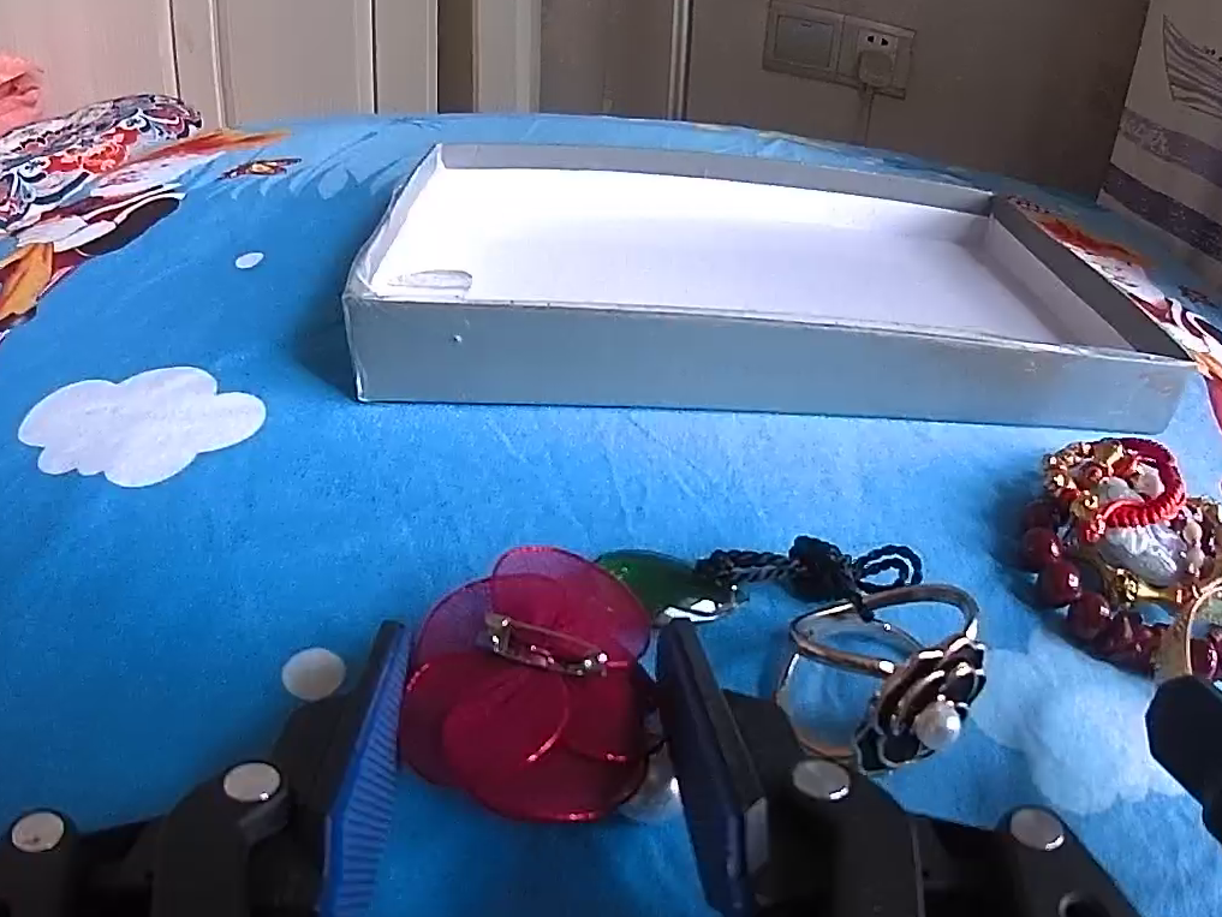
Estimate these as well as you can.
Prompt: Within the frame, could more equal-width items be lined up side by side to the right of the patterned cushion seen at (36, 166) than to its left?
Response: yes

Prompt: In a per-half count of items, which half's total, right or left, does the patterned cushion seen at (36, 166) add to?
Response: left

